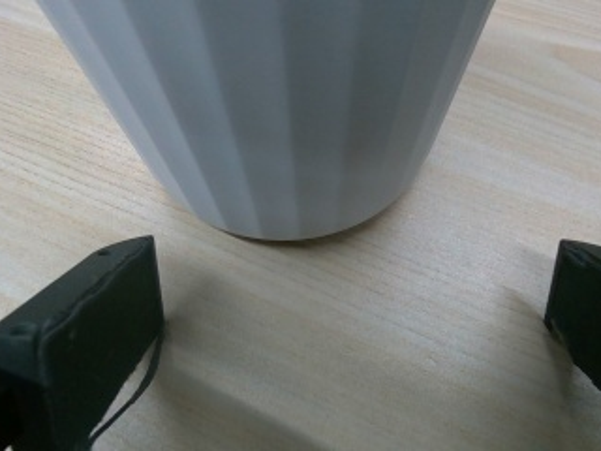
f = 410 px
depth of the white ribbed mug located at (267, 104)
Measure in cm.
6.2 cm

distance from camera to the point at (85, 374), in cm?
6.3 cm

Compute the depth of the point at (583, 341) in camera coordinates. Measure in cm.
7.5 cm

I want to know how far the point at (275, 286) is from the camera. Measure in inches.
4.2 in

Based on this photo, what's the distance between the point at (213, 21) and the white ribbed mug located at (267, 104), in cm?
1.5 cm

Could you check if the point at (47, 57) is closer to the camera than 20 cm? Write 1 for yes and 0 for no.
1

